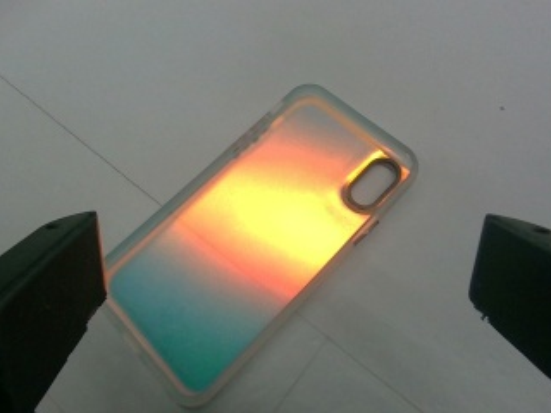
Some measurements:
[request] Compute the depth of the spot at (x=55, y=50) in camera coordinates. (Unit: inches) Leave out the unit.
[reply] 8.5
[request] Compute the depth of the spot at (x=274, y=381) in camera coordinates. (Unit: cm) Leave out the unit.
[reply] 15.2
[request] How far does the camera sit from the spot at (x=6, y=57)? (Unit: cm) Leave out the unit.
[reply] 21.5
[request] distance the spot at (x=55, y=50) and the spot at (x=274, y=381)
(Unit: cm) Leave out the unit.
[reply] 22.1
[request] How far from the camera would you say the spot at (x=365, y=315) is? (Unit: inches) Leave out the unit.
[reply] 6.3
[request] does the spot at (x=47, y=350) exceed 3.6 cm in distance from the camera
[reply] yes
